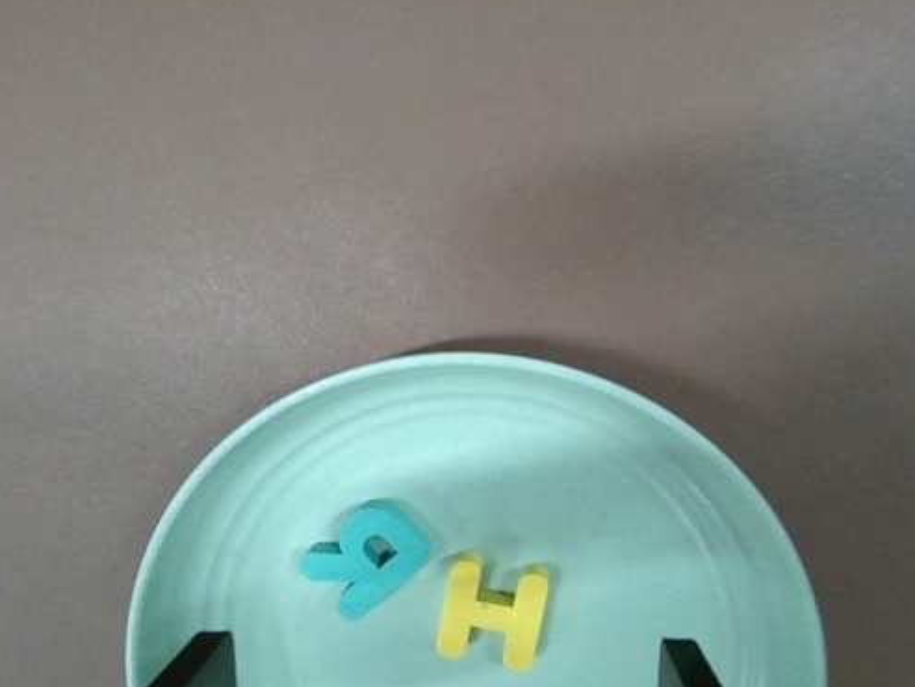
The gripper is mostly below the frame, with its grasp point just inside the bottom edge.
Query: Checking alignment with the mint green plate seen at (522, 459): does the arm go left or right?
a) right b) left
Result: a) right
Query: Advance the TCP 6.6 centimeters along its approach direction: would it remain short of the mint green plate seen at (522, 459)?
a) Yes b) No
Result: b) No
